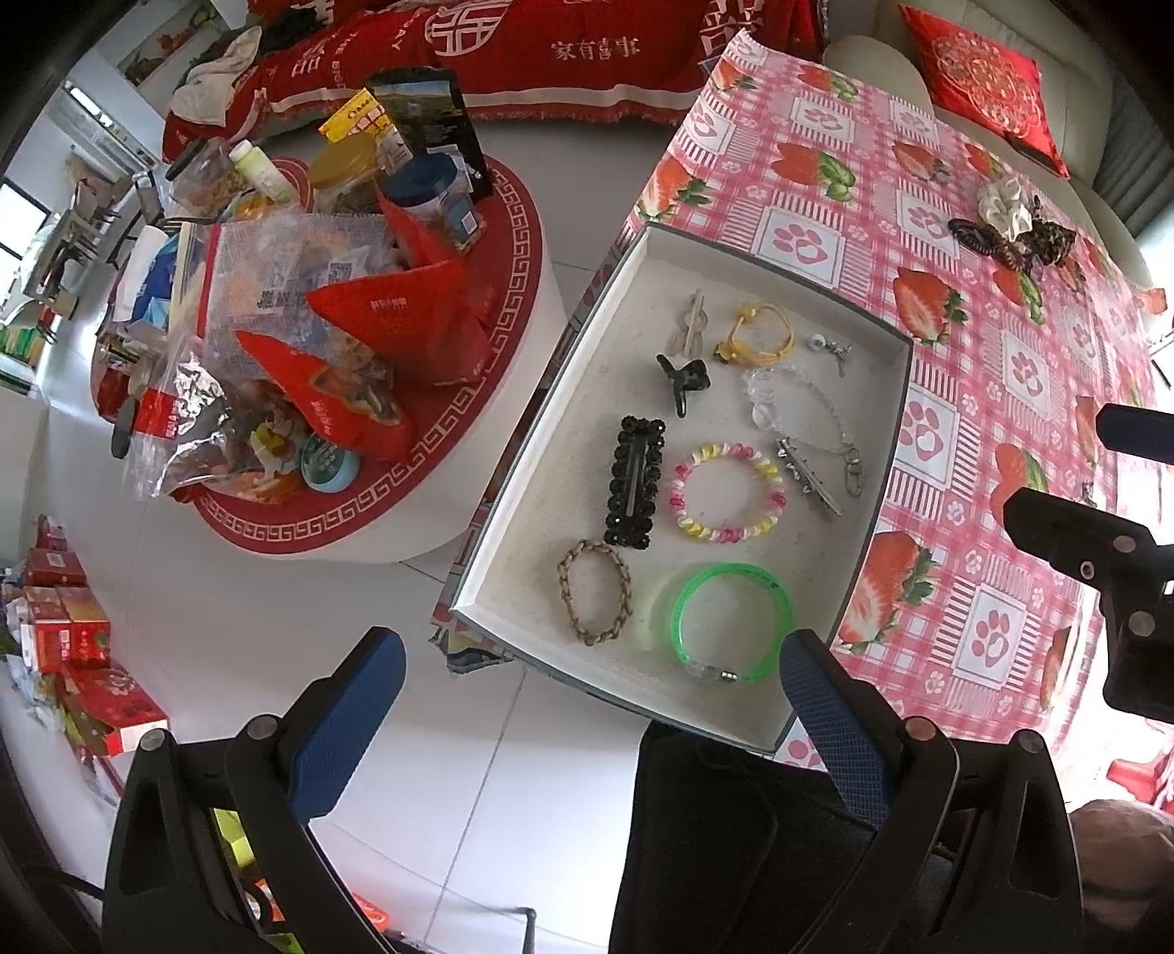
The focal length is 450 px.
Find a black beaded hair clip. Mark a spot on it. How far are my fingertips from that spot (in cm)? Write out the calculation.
Where the fingertips would meet: pixel (590, 618), depth: about 13.1 cm
Black beaded hair clip: pixel (642, 439), depth: about 26.9 cm
Forward = object depth - fingertip depth = 26.9 - 13.1 = 13.8 cm
Right of the fingertips: about 3.1 cm
Down from the fingertips: about -7.2 cm
Total distance = sqrt(forward^2 + right^2 + down^2) = sqrt(13.8^2 + 3.1^2 + (-7.2)^2) = 15.9 cm
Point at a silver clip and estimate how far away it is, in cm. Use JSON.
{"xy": [797, 465], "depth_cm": 26.1}
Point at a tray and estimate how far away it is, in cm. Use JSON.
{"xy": [552, 501], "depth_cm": 27.7}
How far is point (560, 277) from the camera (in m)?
0.902
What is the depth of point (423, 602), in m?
0.840
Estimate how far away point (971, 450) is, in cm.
25.6
